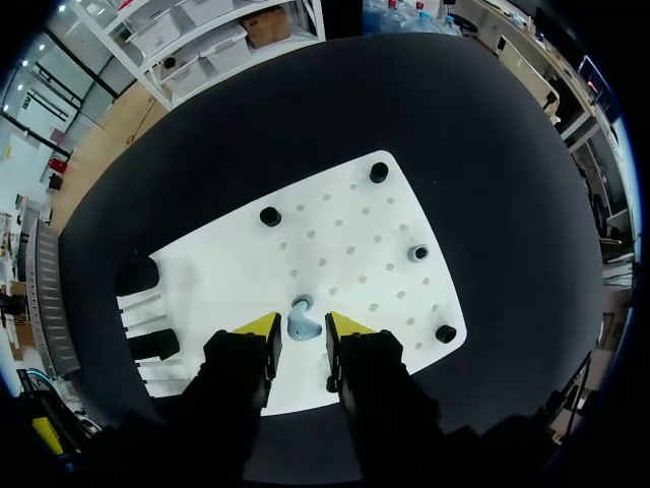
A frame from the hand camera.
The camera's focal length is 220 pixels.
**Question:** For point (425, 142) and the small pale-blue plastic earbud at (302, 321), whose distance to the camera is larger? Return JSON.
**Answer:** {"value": "point (425, 142)"}

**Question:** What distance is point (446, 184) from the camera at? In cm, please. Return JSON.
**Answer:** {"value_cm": 14.4}

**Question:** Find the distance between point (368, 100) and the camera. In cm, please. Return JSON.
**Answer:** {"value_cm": 16.6}

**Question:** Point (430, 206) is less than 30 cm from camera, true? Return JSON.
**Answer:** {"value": true}

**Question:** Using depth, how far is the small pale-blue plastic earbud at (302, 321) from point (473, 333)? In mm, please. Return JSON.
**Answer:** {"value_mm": 136}

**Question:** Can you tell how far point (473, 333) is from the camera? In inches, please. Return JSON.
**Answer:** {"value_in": 4.7}

